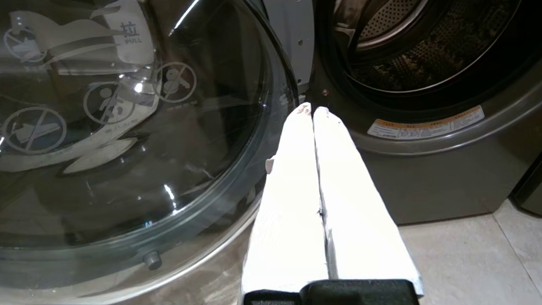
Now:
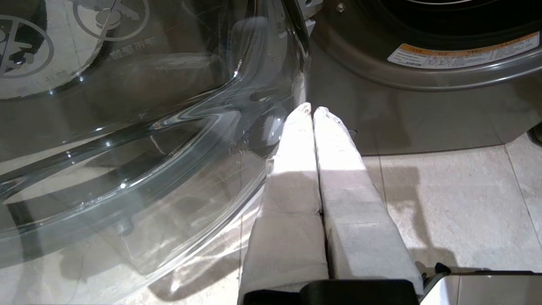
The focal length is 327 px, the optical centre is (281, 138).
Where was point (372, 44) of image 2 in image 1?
[354, 120]
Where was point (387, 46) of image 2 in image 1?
[365, 121]
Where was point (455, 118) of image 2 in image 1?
[436, 184]
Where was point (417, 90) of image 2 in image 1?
[395, 157]
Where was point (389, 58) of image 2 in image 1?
[368, 132]
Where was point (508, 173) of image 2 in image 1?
[501, 239]
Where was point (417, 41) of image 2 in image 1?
[387, 115]
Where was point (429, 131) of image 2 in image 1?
[416, 198]
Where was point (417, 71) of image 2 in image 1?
[393, 141]
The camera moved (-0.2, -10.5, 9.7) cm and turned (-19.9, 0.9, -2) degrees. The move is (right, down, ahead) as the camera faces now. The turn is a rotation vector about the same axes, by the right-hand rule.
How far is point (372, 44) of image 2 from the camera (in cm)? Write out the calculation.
Match in image 1: (354, 120)
Lens distortion: small
Without the rotation = (354, 120) rotated by (19.9, -0.9, 2) degrees = (357, 2)
Disparity in y = 2 − 44 = -42 px
Pixels from centre = 2 − 138 = -136 px
Depth = (focal length × move down − pixels from centre × move ahead) ÷ disparity = (327 × (-10.5) − (-136) × 9.7) ÷ (-42) = (-3433.5 − (-1319.2)) ÷ (-42) = -2114.3 ÷ (-42) = 50.3 cm
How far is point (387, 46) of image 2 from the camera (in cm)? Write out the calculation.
Match in image 1: (365, 121)
Lens distortion: small
Without the rotation = (365, 121) rotated by (19.9, -0.9, 2) degrees = (369, 4)
Disparity in y = 4 − 46 = -42 px
Pixels from centre = 4 − 138 = -134 px
Depth = (focal length × move down − pixels from centre × move ahead) ÷ disparity = (327 × (-10.5) − (-134) × 9.7) ÷ (-42) = (-3433.5 − (-1299.8)) ÷ (-42) = -2133.7 ÷ (-42) = 50.8 cm
